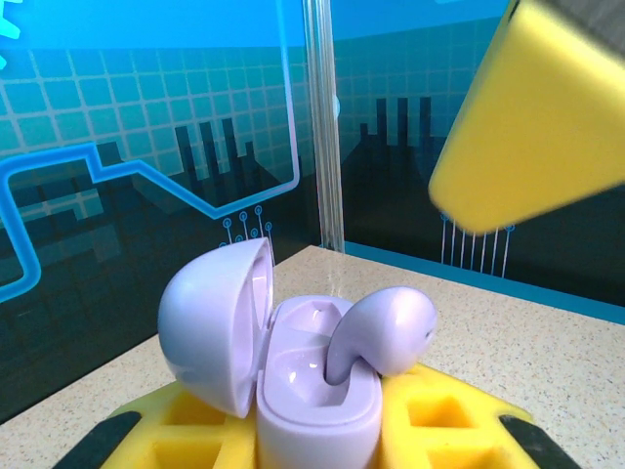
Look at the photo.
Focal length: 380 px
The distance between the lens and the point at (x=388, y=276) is 69.2 centimeters.
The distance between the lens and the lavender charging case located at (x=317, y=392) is 6.3 centimeters.
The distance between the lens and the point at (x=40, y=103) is 42.9 centimeters.
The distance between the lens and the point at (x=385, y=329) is 6.0 centimeters.
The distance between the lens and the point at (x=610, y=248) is 54.6 centimeters.
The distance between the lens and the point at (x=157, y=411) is 6.2 centimeters.
